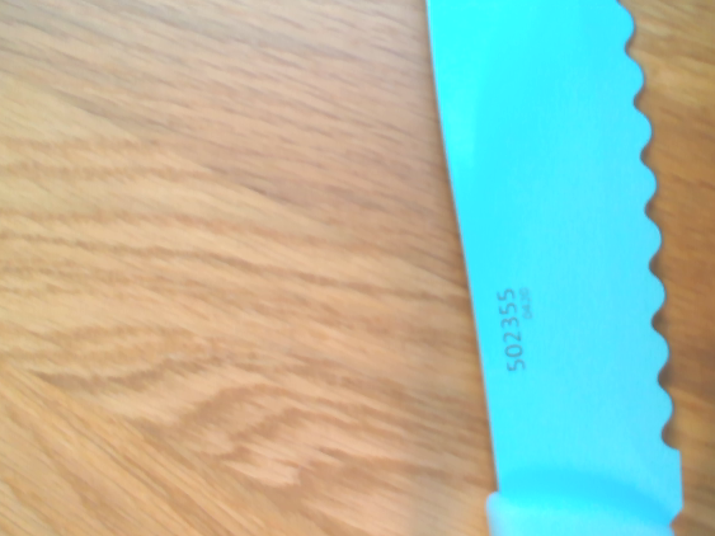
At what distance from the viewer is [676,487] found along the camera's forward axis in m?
0.143

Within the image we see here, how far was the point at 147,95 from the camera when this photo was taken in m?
0.148

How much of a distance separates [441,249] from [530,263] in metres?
0.017

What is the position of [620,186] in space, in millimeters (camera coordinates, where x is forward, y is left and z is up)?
(144, -49, 15)

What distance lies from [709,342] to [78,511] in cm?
12.3

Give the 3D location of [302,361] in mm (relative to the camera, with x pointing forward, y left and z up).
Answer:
(147, 10, -18)

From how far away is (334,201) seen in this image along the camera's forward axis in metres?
0.147

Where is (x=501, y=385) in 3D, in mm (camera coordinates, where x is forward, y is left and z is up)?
(142, -26, -22)

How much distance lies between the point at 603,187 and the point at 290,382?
70 millimetres

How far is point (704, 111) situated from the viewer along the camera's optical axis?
14.5 centimetres

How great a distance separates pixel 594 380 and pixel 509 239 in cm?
3.0

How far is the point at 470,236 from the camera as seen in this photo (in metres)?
0.144

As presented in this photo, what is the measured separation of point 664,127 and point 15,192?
12.4 centimetres

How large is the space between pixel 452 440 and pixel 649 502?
0.037 metres

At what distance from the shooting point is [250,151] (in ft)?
0.483

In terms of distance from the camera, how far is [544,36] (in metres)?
0.144

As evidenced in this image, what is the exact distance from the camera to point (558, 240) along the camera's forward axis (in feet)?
0.469

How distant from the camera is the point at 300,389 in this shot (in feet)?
0.483
